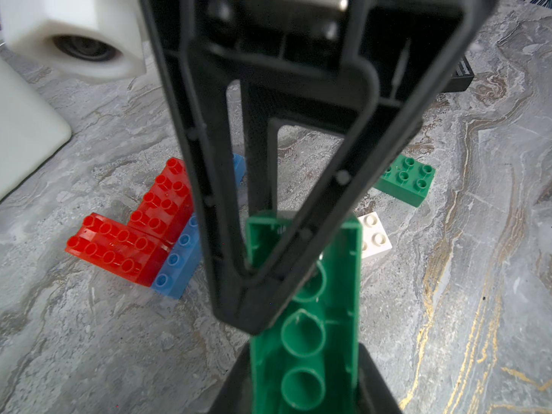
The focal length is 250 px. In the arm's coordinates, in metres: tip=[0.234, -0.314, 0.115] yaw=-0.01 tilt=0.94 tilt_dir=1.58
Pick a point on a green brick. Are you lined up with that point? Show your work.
Green brick: at (407, 178)
Going straight down, the gripper lands at: (309, 356)
Offset right in the picture ≈ 0.087 m
Offset up in the picture ≈ 0.130 m
Picture right, in the arm's axes = (cos(yaw), sin(yaw)) = (cos(-0.01), sin(-0.01)) = (1.000, -0.010)
Picture up, in the arm's axes = (-sin(yaw), cos(yaw)) = (0.010, 1.000)
Move = offset right × picture right + offset up × picture up = 0.087 × (1.000, -0.010) + 0.130 × (0.010, 1.000) = (0.088, 0.129) m
New position = tip + move = (0.234, -0.314) + (0.088, 0.129) = (0.322, -0.185) m
Distance to move = √(0.088² + 0.129²) = 0.156 m
Lined up (within 0.02 m)? 0.156 ≥ 0.02, so no
